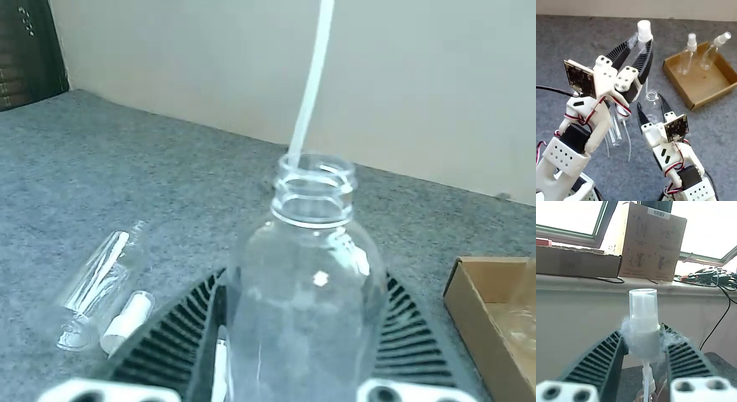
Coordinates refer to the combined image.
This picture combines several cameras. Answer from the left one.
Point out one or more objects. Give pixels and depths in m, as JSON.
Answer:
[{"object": "spare bottle", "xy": [96, 289], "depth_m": 0.255}, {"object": "dip tube", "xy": [314, 76], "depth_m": 0.457}]

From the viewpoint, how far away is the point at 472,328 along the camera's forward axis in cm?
24.7

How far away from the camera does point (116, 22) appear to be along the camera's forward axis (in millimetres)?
563

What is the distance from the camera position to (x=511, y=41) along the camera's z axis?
1.154ft

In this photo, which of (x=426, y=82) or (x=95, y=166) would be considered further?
(x=95, y=166)

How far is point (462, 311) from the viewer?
0.258 meters

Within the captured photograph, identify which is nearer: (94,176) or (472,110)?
(472,110)

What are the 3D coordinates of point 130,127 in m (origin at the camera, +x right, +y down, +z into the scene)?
(-0.218, -0.110, 0.560)

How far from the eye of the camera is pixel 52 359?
23.6cm

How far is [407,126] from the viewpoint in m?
0.432

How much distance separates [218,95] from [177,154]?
11.2 cm

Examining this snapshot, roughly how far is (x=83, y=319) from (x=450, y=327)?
0.257 m

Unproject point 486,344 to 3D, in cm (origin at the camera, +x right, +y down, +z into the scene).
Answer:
(12.6, 8.7, 23.0)

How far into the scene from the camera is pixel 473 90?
386 millimetres

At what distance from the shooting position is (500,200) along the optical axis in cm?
41.5

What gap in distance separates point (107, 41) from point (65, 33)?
97mm

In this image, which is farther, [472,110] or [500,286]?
[472,110]

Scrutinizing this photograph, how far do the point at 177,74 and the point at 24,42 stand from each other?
283 millimetres
